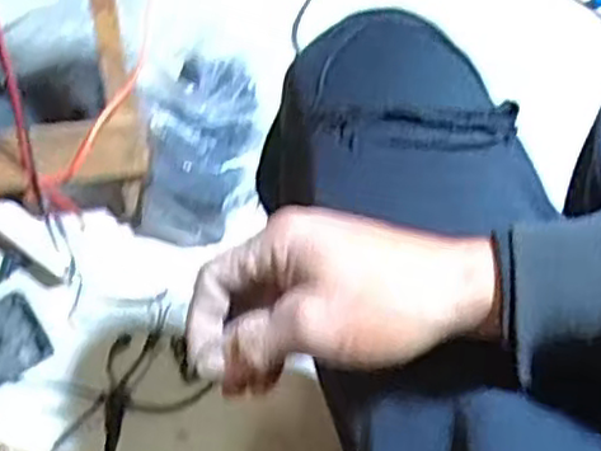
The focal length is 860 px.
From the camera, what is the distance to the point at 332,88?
484 millimetres

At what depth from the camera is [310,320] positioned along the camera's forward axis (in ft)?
1.240

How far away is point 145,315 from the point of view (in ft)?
2.930

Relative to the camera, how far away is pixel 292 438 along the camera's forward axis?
0.856m

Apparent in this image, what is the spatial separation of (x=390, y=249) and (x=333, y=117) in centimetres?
10.9

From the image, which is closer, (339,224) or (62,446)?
(339,224)

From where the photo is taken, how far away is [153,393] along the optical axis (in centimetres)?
84.8

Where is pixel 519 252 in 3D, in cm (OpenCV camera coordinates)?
(9.8, 1.2, 38.8)

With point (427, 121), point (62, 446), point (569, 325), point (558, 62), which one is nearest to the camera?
point (569, 325)

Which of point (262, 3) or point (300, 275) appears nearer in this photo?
point (300, 275)

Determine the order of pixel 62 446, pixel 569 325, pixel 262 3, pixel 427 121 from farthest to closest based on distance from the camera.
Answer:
pixel 262 3, pixel 62 446, pixel 427 121, pixel 569 325

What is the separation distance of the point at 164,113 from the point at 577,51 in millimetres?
584

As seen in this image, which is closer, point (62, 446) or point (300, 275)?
point (300, 275)

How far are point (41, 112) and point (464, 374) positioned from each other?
26.61 inches

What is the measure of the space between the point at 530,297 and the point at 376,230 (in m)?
0.077

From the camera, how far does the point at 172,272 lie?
3.005 ft

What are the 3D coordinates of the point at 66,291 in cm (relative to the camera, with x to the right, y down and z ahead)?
(-24.5, 6.9, 89.1)

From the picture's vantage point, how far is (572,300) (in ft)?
1.225

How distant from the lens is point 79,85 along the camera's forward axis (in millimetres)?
944

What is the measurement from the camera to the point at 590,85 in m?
1.173

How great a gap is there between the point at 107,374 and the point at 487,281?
561 mm

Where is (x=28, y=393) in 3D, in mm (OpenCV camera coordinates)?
(-273, 168, 850)

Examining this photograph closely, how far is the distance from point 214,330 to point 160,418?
1.480 feet
